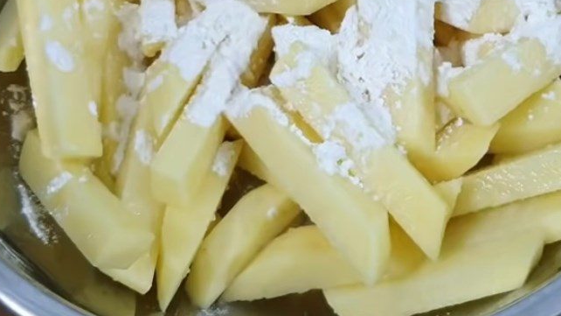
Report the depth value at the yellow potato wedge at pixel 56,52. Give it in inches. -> 17.0
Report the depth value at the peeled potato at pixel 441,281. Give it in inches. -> 16.0
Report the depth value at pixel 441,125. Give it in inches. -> 17.5
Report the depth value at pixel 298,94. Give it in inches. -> 16.9
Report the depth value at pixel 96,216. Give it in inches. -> 16.3
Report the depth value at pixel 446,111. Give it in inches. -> 17.5
